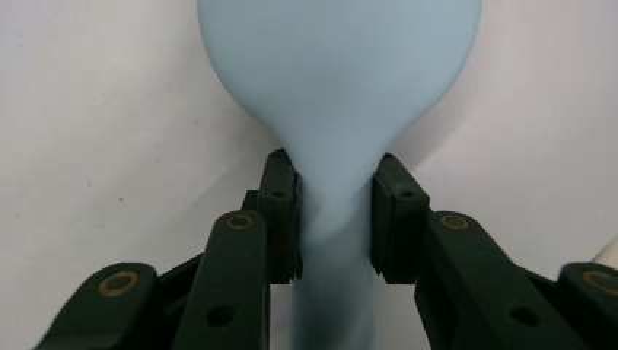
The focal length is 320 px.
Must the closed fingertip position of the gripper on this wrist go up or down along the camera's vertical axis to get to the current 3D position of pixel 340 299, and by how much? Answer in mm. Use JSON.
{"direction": "down", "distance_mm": 34}

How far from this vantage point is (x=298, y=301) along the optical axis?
0.095 meters

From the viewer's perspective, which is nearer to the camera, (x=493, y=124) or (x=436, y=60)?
(x=436, y=60)

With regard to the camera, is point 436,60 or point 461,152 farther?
point 461,152

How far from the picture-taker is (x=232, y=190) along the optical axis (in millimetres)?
117

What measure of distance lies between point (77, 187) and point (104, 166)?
1.2 cm

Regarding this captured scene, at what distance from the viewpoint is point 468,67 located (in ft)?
0.391

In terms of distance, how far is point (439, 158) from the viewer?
119 mm

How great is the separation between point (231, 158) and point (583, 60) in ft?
0.456

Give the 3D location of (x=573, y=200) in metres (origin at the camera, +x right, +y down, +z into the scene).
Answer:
(0.101, 0.010, 0.120)

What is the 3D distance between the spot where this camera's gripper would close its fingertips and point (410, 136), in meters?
0.034

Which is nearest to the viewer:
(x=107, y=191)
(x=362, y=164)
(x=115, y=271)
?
(x=115, y=271)

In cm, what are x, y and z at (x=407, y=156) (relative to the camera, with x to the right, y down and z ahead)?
(3.7, -0.7, 11.9)

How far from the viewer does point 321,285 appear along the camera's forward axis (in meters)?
0.090

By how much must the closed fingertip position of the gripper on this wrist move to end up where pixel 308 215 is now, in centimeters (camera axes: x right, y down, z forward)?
(-1.0, 0.9, -2.2)

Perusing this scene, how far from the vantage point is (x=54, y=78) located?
0.380 feet

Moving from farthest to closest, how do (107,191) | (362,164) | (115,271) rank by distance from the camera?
(107,191)
(362,164)
(115,271)

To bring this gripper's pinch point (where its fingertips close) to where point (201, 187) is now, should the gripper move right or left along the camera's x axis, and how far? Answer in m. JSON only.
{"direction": "left", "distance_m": 0.049}

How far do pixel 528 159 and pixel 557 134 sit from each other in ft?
0.049

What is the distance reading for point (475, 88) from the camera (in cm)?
11.9

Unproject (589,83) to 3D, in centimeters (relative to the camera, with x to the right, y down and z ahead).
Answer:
(10.7, -3.5, 12.0)

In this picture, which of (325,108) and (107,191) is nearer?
(325,108)

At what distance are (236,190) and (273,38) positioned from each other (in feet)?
0.196

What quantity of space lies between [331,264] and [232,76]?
0.187 feet

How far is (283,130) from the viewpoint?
0.084 m

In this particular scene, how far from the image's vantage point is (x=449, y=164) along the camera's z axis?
11.9 cm

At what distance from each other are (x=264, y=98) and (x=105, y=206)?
7.9 centimetres
